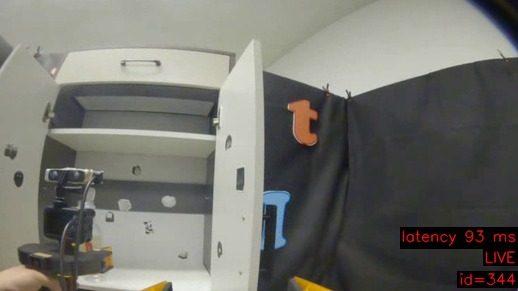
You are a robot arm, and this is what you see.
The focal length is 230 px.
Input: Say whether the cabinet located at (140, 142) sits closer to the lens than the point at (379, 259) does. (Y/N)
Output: Y.
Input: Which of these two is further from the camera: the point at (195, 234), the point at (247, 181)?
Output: The point at (195, 234).
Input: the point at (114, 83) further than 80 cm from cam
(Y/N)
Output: N.
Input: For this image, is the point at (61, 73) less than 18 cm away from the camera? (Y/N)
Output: N.
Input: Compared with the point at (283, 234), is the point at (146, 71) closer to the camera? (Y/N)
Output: Y.
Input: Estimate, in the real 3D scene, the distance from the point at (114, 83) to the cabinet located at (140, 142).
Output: 21.2 cm.
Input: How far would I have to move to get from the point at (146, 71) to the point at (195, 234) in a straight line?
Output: 63.3 cm.
